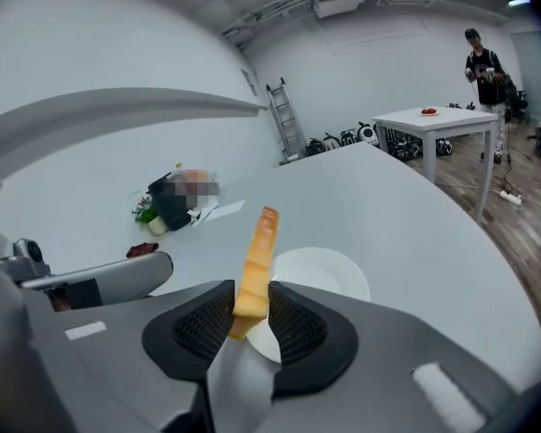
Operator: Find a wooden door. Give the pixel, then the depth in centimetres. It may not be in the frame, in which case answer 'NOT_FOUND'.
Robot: NOT_FOUND
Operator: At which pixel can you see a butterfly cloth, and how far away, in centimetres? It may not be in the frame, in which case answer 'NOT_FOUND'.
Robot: NOT_FOUND
Operator: Locate the bread and estimate the distance from the camera (centimetres). It may not be in the frame, in which case answer 'NOT_FOUND'.
Robot: (x=256, y=251), 12.4 centimetres
Operator: In this picture, how far from the camera is the spot at (x=199, y=247)?
Robot: Approximately 36.5 centimetres
